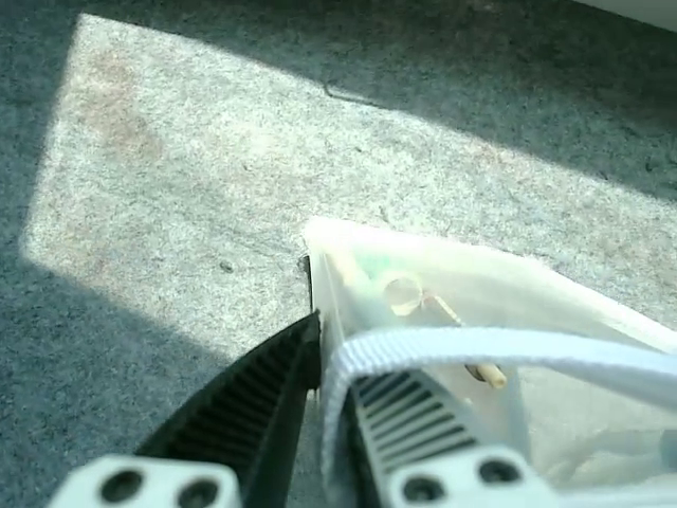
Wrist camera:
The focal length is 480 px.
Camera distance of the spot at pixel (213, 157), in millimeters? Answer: Maybe 338 millimeters.
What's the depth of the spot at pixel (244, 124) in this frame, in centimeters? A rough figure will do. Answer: 35 centimeters.
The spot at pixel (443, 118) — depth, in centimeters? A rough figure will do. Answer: 36 centimeters from the camera.
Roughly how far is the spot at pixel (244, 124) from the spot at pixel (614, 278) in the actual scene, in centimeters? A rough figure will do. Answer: Approximately 27 centimeters.
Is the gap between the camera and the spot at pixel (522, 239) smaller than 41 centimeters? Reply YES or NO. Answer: YES
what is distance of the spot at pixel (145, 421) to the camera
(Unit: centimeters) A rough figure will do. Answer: The depth is 27 centimeters.
